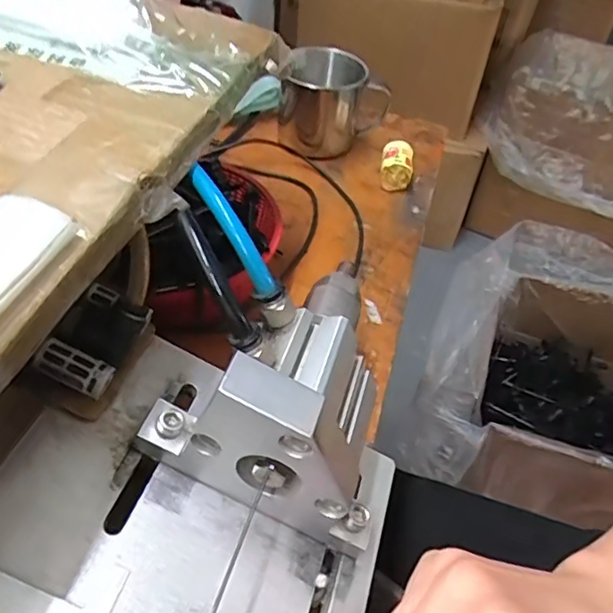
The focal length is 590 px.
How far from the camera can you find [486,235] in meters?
1.770

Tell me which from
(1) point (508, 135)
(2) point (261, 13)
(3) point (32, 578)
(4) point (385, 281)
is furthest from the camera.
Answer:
(2) point (261, 13)

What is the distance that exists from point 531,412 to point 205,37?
740 millimetres

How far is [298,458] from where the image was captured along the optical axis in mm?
218

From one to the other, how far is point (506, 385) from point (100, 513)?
0.772m

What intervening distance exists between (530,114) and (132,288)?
1.341 meters

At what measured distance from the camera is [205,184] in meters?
0.248

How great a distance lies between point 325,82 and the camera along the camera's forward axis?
0.493 metres

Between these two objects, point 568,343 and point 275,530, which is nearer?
point 275,530

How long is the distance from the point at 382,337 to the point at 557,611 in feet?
0.674

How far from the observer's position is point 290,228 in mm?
438

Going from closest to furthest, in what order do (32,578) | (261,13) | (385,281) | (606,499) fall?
(32,578) < (385,281) < (606,499) < (261,13)

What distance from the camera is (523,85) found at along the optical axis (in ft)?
4.359

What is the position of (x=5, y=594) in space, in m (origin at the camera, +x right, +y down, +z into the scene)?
(-0.100, 0.096, 0.196)

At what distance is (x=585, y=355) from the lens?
0.939 meters

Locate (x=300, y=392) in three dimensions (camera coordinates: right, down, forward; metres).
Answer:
(-0.002, 0.032, 0.216)

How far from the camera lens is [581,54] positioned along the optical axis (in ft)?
5.078

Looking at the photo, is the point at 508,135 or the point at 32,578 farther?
the point at 508,135

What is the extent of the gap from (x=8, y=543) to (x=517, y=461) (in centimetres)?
58.5

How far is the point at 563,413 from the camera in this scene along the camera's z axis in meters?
0.871

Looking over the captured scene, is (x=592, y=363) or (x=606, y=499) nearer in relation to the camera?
(x=606, y=499)

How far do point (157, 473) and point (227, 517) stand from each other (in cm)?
3.5

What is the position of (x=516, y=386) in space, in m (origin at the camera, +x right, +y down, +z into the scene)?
(0.320, 0.122, 0.896)
